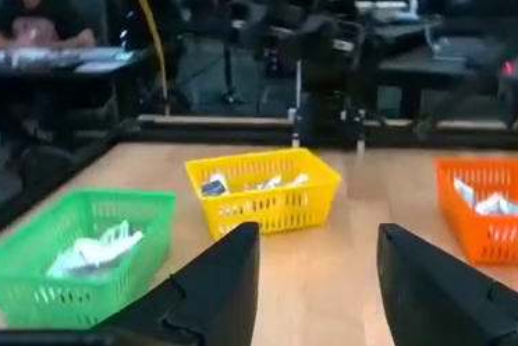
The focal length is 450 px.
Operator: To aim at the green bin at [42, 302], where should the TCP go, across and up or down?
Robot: Move the gripper 0.191 meters left and 0.156 meters down.
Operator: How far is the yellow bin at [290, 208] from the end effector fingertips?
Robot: 0.368 meters.
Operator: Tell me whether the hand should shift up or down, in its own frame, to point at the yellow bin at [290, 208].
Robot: To aim directly at the yellow bin at [290, 208], the end effector must shift, in its own frame, down.
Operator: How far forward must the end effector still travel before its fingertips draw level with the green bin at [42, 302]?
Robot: The green bin at [42, 302]: 0.187 meters.
